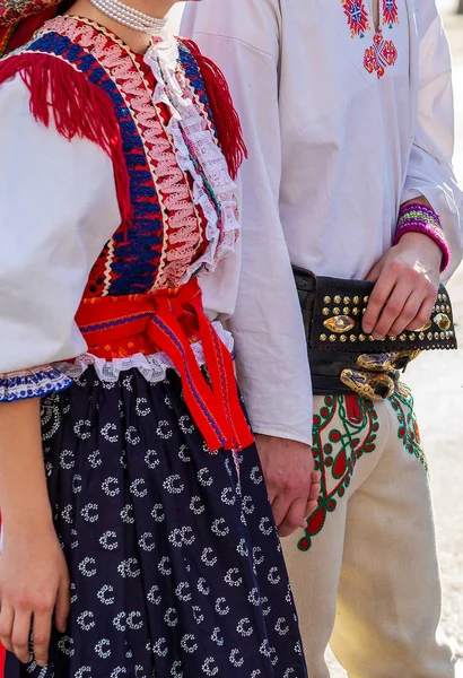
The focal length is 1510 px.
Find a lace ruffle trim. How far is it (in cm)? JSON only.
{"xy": [203, 149], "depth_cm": 162.9}
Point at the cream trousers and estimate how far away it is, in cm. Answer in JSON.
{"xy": [369, 546], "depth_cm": 196.7}
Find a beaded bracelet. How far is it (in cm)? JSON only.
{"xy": [422, 225], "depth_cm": 189.8}
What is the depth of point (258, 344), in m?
1.758
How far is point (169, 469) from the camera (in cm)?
158.7
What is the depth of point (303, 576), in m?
1.873
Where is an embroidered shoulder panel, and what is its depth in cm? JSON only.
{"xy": [147, 164], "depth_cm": 155.6}
